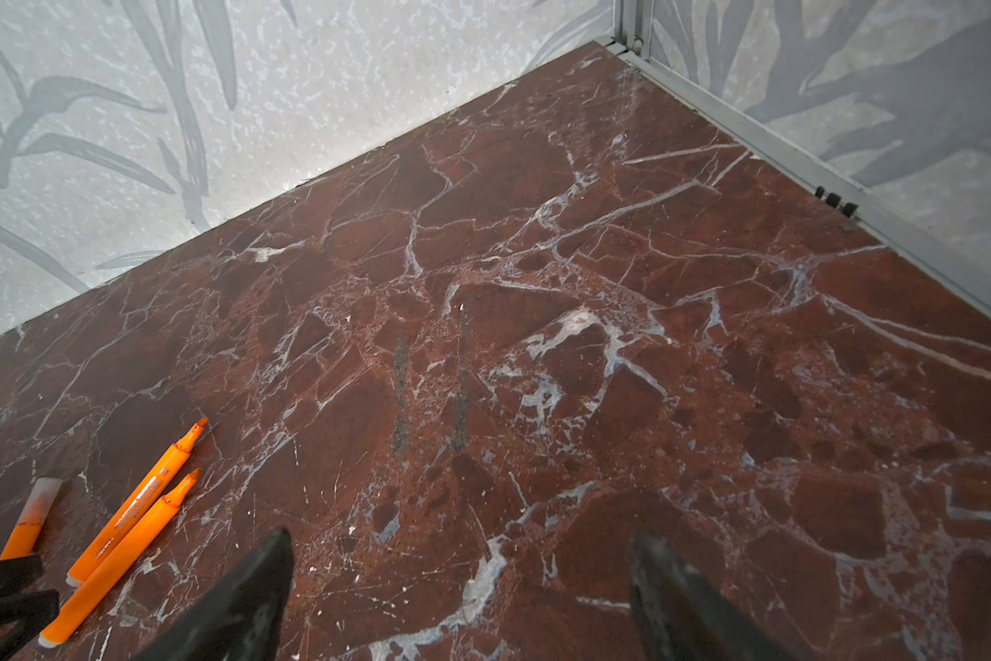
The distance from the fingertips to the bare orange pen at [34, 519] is 406 mm.
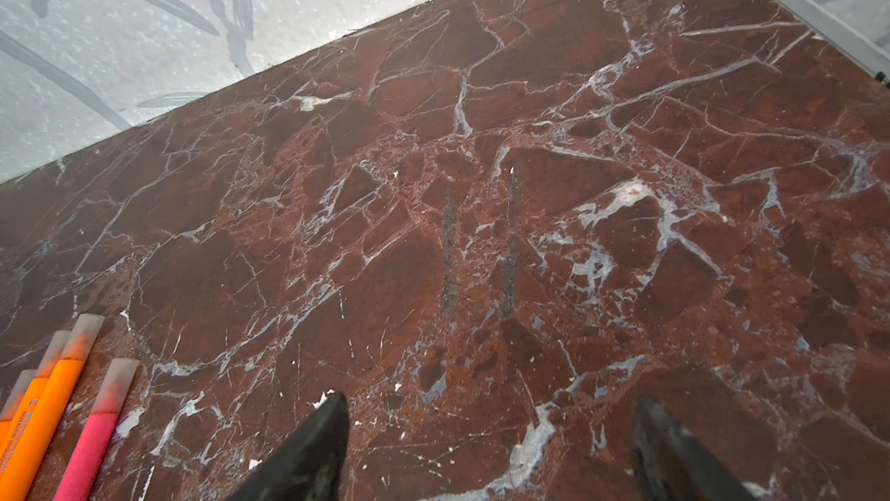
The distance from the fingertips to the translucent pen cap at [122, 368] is 325 mm.
